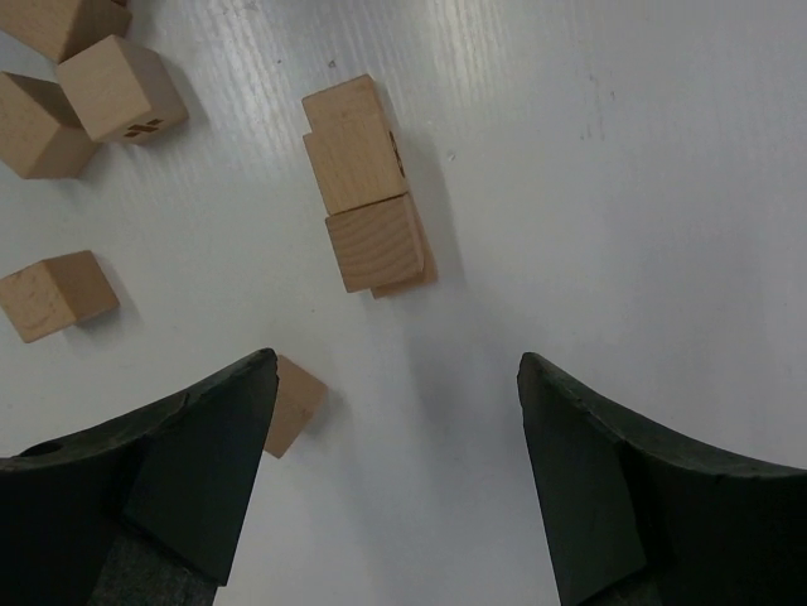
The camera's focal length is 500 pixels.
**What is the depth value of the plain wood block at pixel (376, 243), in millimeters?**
roughly 184 millimeters

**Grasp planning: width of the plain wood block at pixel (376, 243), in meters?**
roughly 0.032 meters

